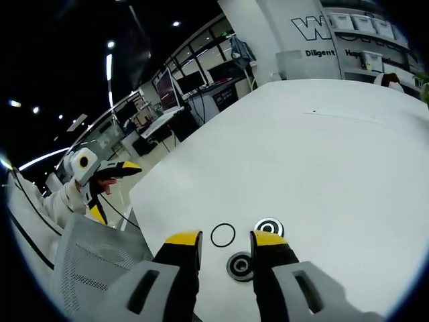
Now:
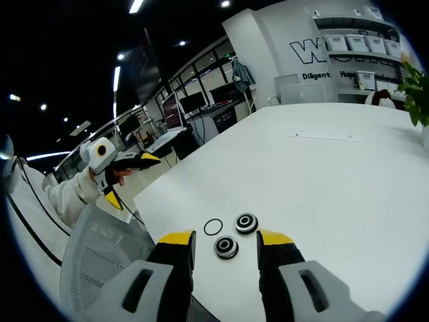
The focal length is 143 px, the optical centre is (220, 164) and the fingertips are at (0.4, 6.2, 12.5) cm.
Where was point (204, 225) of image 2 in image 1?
[212, 231]
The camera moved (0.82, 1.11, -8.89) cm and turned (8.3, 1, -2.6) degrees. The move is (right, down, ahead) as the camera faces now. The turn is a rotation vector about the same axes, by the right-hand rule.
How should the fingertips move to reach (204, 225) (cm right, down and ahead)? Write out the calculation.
In image 1: (212, 231)
Lens distortion: small
With the camera's turn undone = (212, 231) rotated by (-8.3, -1, 2.6) degrees = (205, 258)
Shift in y = 258 - 225 = 33 px
Pixels from centre = 258 - 164 = 94 px
Depth = (focal length * move down - pixels from centre * move ahead) / shift = (143 * 1.11 - 94 * (-8.89)) / 33 = (158.73 - (-835.66)) / 33 = 994.39 / 33 = 30.1 cm
Right of the camera ≈ -3.7 cm
Down from the camera ≈ 13.8 cm
From the fingertips = (right, down, depth) - fingertips = (-3.7, 13.8, 30.1) - (0.4, 6.2, 12.5) = (-4.1, 7.6, 17.6) cm
If I closed now, would that point be between the fingertips? no
